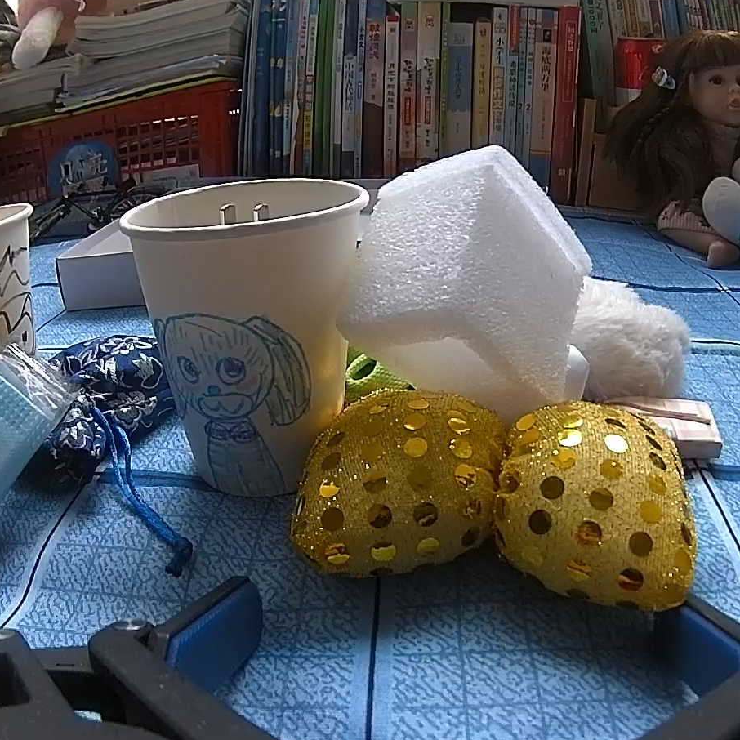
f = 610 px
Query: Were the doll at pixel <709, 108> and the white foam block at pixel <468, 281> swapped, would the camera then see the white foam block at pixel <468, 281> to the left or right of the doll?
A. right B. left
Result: A
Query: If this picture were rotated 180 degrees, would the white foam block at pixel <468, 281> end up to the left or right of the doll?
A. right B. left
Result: A
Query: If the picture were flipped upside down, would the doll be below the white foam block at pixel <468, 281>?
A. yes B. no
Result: A
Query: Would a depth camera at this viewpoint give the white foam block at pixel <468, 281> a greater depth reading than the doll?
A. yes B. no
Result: B
